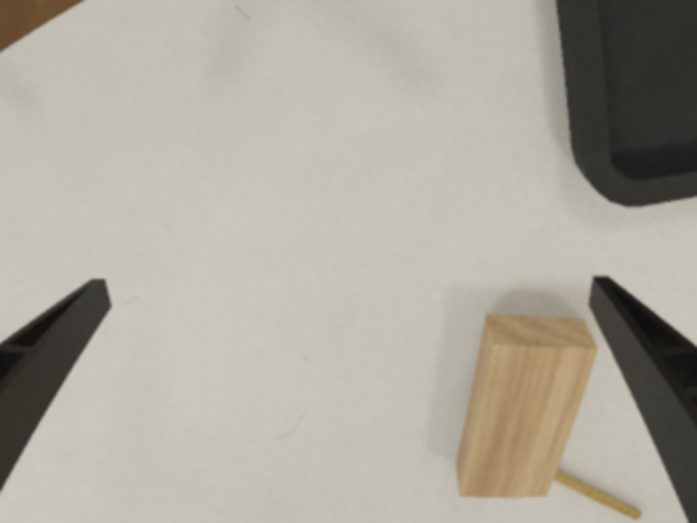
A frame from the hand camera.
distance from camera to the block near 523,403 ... 16.8 centimetres
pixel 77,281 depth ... 18.0 centimetres
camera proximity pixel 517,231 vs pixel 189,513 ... pixel 517,231
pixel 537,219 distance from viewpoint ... 15.8 centimetres
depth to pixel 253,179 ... 15.9 centimetres
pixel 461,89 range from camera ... 14.4 centimetres
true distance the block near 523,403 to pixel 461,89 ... 9.3 centimetres
